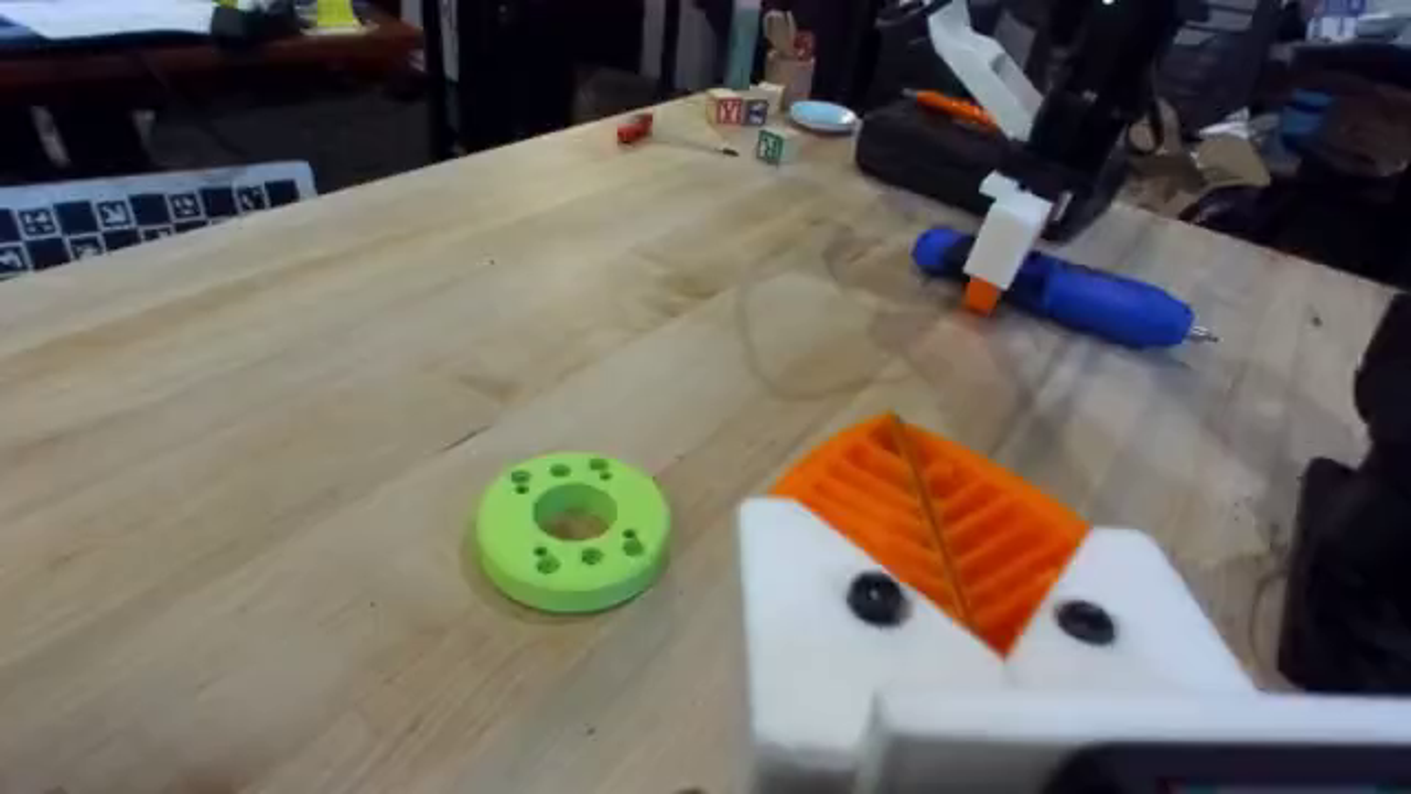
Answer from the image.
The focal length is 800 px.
the blue screwdriver at column 1094, row 301 to the lime-green disc at column 569, row 530 straight line: 0.429 m.
gripper opening for the lime-green disc at column 569, row 530: 0.086 m.
distance from camera to the blue screwdriver at column 1094, row 301: 0.588 m.
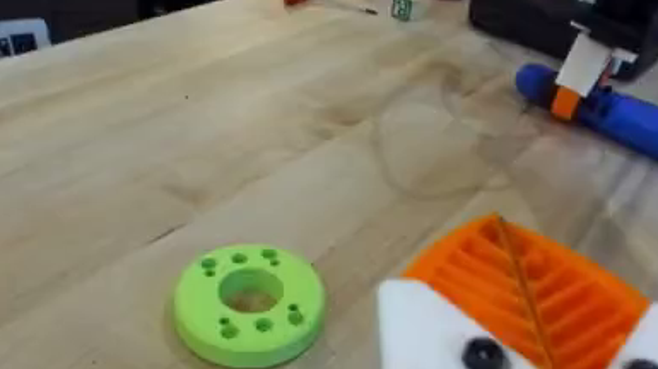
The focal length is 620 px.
the blue screwdriver at column 646, row 127 to the lime-green disc at column 246, row 304 straight line: 0.427 m.
distance from camera to the lime-green disc at column 246, row 304: 0.381 m.
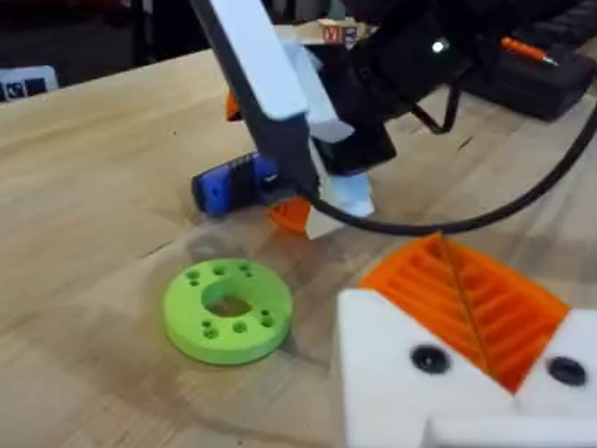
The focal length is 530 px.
distance from camera to the lime-green disc at column 226, row 310: 0.381 m.
